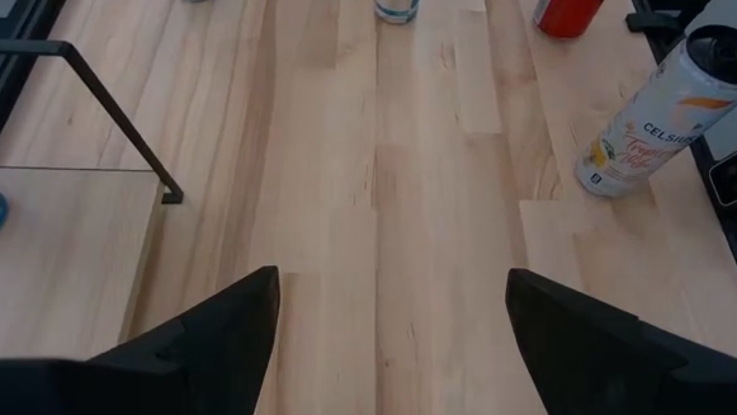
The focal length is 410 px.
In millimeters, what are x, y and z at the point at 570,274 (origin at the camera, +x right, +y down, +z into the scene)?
(183, 61, 371)

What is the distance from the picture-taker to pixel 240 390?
0.249 ft

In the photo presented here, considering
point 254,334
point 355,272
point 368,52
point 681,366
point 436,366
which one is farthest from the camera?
point 368,52

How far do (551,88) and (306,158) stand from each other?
291mm

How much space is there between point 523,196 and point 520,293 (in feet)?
1.079

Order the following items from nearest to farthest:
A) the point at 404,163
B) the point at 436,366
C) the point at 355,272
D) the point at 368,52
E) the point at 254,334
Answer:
the point at 254,334 < the point at 436,366 < the point at 355,272 < the point at 404,163 < the point at 368,52

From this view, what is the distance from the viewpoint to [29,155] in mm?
409

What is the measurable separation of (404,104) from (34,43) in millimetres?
319

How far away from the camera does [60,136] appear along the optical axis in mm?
421

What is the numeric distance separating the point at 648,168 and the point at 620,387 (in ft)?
1.176

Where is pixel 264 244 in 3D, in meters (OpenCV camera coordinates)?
(-0.095, 0.034, 0.374)

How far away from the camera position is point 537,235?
1.273 ft

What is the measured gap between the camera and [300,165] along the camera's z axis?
41.3cm

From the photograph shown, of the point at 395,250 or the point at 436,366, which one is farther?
the point at 395,250

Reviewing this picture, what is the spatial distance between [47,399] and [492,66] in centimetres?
51.6

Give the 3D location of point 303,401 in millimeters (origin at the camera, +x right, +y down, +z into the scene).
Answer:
(-51, 152, 315)

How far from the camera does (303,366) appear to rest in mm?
327

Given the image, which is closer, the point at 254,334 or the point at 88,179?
the point at 254,334

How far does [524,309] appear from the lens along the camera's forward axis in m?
0.098

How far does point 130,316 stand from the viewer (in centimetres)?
30.4

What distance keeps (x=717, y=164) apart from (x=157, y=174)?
53.2 cm

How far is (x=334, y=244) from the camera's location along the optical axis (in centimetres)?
37.6

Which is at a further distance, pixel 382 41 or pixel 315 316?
pixel 382 41
